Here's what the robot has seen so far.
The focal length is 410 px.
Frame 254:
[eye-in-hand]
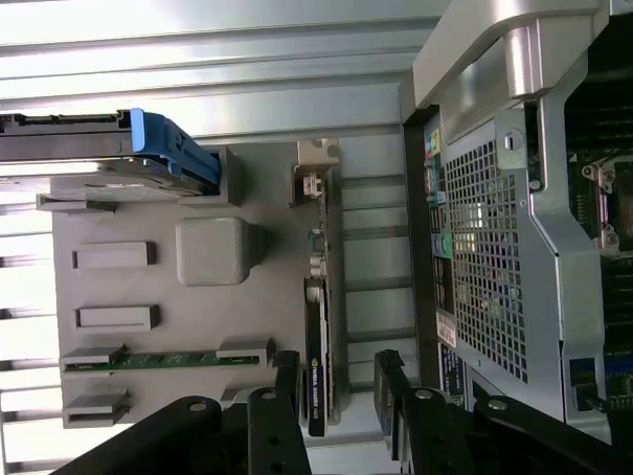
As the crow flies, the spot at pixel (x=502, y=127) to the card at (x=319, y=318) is 13.7 cm.
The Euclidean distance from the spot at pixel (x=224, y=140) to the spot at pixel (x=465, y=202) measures 18.5 cm.
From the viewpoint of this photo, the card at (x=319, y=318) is 23.6 cm away.
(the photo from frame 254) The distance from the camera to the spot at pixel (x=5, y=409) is 32.0 cm.
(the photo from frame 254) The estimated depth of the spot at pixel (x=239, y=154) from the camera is 31.1 cm.
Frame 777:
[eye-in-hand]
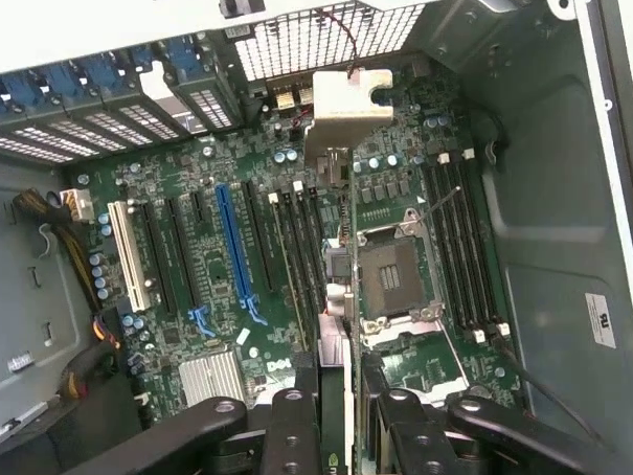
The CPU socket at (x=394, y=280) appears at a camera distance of 33.4 cm.
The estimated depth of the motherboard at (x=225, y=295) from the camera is 32.9 cm.
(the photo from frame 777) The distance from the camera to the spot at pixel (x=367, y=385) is 12.0 cm.
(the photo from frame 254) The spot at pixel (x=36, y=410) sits 32.1 cm from the camera.
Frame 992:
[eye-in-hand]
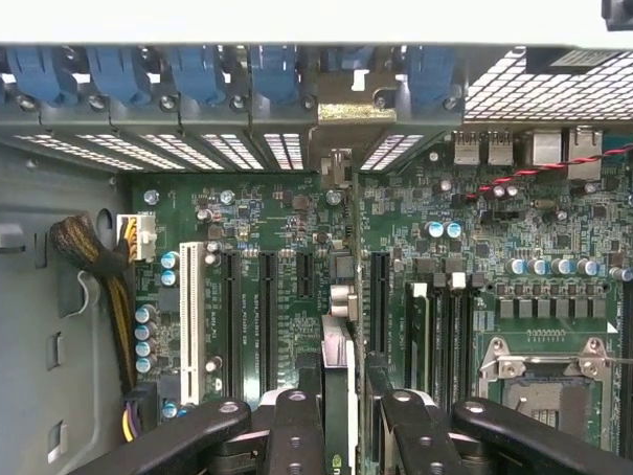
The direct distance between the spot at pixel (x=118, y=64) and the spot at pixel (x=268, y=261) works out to 13.1 cm.
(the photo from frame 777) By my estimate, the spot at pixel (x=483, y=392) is 33.5 cm from the camera.
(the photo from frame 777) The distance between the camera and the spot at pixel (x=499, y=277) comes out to 34.0 cm.
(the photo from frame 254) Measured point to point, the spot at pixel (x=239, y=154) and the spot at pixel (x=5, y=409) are 27.1 cm apart.
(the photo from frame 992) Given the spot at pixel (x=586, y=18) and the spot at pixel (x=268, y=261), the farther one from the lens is the spot at pixel (x=268, y=261).
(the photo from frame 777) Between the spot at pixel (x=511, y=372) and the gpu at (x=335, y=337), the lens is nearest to the gpu at (x=335, y=337).
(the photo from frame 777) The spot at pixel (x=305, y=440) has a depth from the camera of 8.3 cm.
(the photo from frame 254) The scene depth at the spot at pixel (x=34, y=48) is 31.6 cm.
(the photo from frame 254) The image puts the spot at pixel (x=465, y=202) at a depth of 23.5 cm.
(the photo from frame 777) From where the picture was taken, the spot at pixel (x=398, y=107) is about 33.3 cm away.
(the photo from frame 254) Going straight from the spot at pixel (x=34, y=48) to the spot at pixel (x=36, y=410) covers 28.2 cm.
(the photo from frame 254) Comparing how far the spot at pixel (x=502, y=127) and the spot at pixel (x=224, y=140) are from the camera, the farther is the spot at pixel (x=224, y=140).
